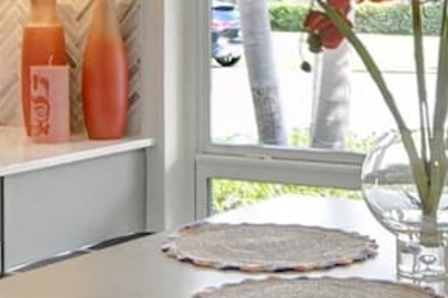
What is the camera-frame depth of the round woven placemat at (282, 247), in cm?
173.0
